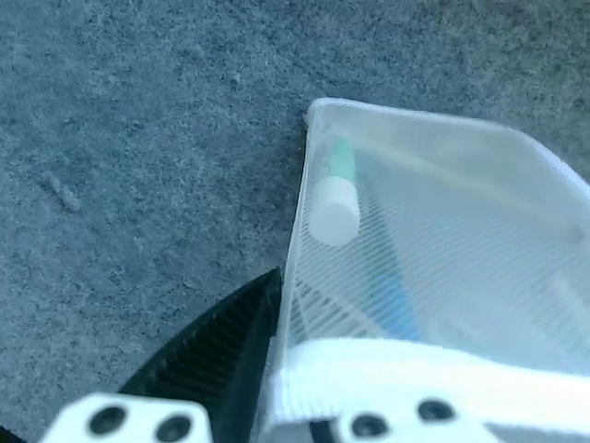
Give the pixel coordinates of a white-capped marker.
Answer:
(334, 197)

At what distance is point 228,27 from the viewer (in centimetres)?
22.6

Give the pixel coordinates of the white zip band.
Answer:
(415,374)

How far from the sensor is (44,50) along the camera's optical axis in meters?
0.226

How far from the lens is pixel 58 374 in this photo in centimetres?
26.2

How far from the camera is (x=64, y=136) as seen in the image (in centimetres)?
23.4

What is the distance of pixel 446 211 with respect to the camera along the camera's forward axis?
218 mm

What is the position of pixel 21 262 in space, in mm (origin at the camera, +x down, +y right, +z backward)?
(24, -163, -248)

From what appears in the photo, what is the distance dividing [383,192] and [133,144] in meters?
0.142

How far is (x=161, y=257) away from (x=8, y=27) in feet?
0.489

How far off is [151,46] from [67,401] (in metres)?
0.221

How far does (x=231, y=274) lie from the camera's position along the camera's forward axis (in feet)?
0.835

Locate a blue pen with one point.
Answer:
[392,299]

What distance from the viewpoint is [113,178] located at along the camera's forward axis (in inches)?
9.44

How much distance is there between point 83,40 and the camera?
0.737 feet

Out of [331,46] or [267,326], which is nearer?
[267,326]

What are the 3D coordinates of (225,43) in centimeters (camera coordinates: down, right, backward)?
(-9.7, -3.9, -22.7)

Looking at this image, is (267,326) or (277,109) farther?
(277,109)

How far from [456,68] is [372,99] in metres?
0.052
